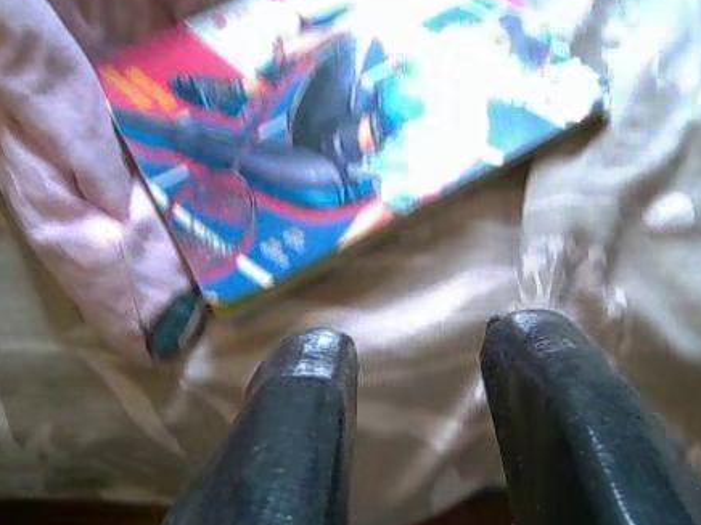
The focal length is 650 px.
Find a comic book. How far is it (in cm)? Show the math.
Position in the image: (314, 109)
Edges: (152, 193), (524, 3)
Size in the image = √((524 - 152)² + (193 - 3)²) = 418 px
True size ≈ 20.2 cm
Distance from the camera = focal length × true size / size in the image = 650 × 20.2 / 418 = 31.4 cm
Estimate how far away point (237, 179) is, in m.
0.298
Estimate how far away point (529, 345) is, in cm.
8.3
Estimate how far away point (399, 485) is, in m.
0.321
